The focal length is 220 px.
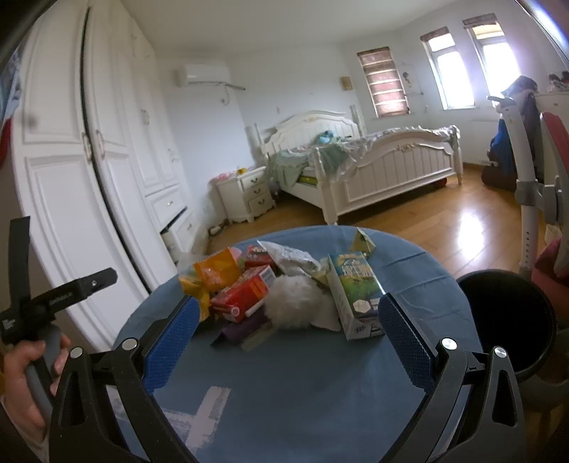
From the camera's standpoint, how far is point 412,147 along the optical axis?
1687mm

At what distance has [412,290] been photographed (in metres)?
0.243

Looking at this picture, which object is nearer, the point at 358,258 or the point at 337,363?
the point at 337,363

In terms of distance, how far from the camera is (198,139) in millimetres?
2542

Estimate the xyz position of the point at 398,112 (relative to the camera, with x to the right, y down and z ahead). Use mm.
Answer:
(2029, -2282, 3173)

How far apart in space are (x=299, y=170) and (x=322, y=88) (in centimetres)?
229.4

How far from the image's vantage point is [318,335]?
235 mm

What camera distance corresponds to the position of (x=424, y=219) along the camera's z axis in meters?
1.529

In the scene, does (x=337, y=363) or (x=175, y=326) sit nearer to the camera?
(x=175, y=326)

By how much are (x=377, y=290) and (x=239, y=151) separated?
10.710 ft

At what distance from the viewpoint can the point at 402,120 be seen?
3.157 metres

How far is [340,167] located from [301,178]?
2.216 ft

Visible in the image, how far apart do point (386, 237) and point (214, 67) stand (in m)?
3.386

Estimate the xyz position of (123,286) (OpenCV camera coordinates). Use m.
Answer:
(-0.619, 0.185, 0.647)

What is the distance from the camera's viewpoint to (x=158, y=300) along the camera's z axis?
1.250 ft

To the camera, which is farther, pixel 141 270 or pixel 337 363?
pixel 141 270

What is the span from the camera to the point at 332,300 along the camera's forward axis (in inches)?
10.28
